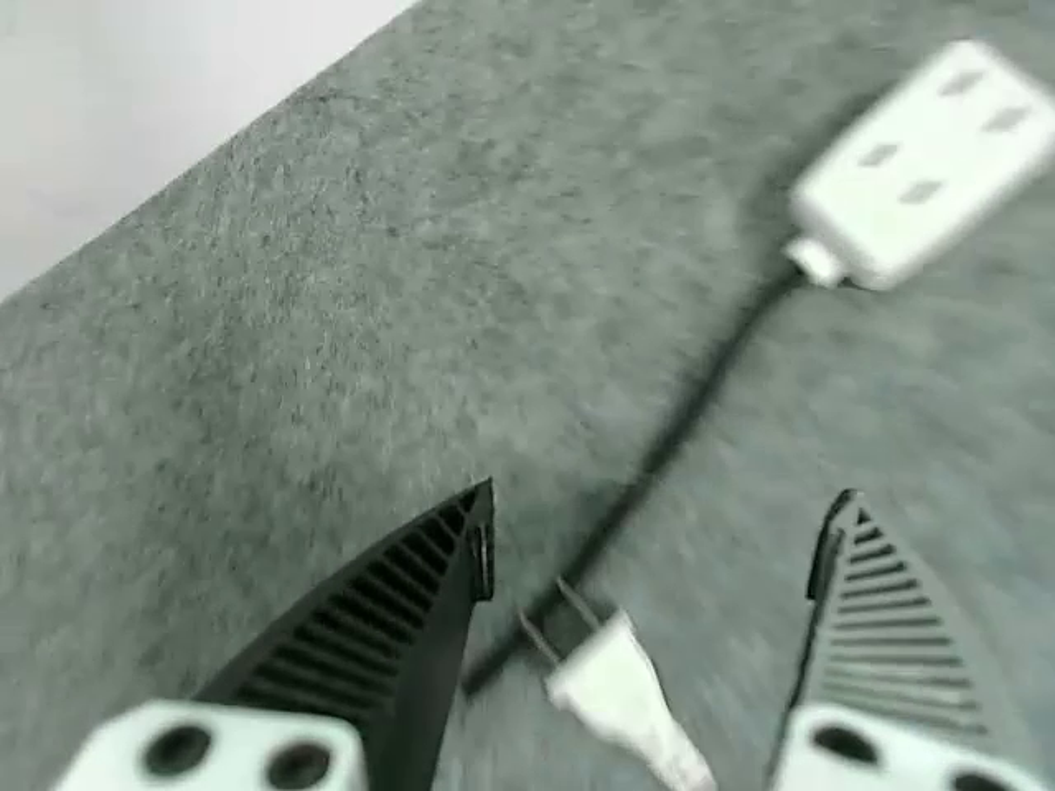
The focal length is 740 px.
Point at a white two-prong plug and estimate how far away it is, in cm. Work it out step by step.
Location: (623, 701)
Endpoints: (578, 716), (656, 674)
Size in the image = √((656 − 578)² + (716 − 674)²) = 89 px
True size ≈ 2.0 cm
Distance = focal length × true size / size in the image = 740 × 2.0 / 89 = 16.6 cm
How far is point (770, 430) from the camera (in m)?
0.169
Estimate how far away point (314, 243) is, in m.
0.219
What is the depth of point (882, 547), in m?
0.104
